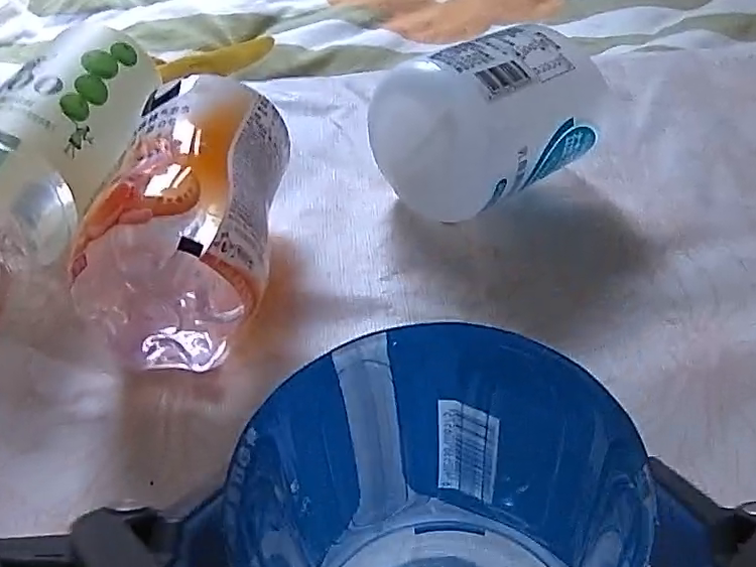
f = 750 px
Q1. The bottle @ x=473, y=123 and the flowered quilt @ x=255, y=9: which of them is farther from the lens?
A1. The flowered quilt

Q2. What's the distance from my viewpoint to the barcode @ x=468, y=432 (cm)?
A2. 13.1cm

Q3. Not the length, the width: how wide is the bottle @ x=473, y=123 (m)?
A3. 0.055m

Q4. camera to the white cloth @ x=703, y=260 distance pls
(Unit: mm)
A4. 272mm

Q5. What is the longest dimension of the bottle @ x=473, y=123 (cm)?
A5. 8.9cm

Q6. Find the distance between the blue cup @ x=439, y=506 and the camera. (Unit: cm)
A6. 13.7cm

